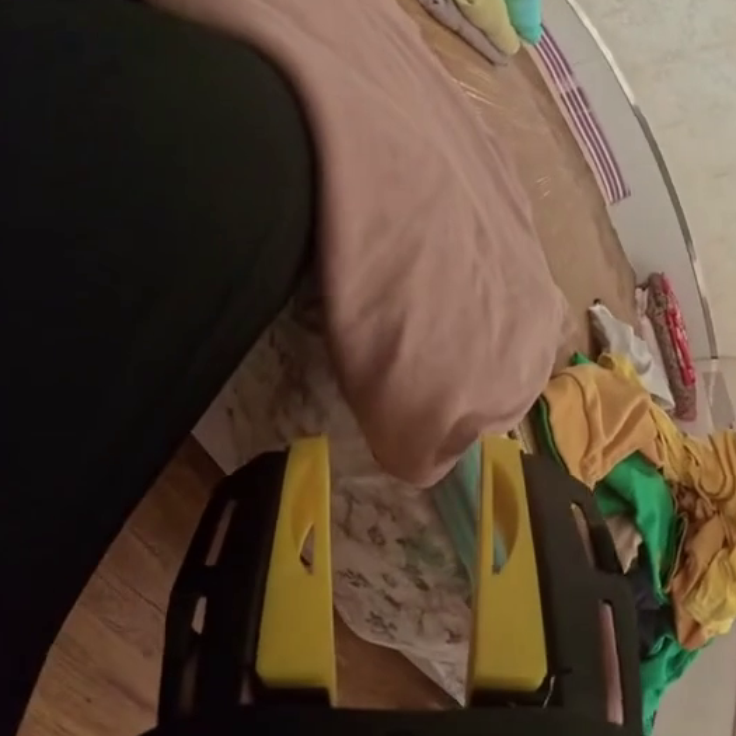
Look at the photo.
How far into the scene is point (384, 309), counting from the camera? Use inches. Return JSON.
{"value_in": 5.8}
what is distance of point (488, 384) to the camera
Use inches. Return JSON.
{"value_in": 7.0}
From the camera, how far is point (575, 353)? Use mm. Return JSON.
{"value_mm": 378}
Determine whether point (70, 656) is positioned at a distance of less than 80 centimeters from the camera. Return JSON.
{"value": true}
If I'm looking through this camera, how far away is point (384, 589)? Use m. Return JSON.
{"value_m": 0.333}
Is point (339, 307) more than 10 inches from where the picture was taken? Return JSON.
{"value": false}
